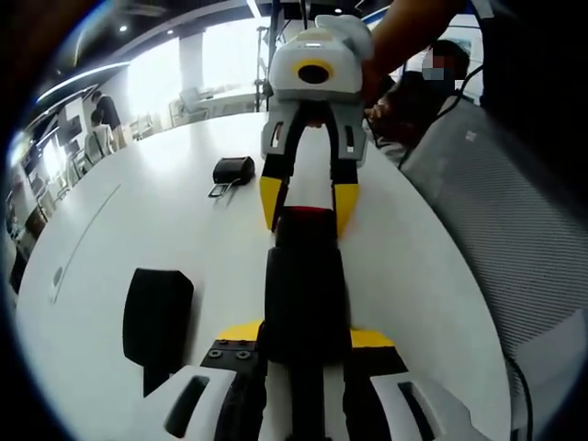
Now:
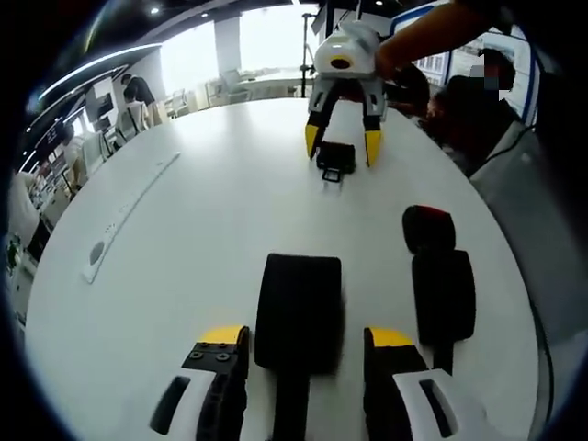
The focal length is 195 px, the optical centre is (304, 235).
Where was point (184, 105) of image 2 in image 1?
[148, 126]
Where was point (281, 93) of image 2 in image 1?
[239, 109]
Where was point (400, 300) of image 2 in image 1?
hidden
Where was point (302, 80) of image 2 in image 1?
[256, 95]
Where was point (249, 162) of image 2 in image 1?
[170, 178]
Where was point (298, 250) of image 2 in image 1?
[181, 251]
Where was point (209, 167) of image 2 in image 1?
[140, 187]
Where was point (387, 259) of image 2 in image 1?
[263, 254]
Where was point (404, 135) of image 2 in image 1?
hidden
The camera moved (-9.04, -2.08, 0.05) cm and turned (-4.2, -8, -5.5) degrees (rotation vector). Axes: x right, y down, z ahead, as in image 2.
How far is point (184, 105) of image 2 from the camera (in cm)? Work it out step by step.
Match in image 1: (148, 126)
Lens distortion: too large to triangulate
Estimated depth ≈ 265.0 cm
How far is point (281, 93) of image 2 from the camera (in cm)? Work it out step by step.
Match in image 1: (239, 109)
Lens distortion: too large to triangulate
Estimated depth ≈ 184.2 cm
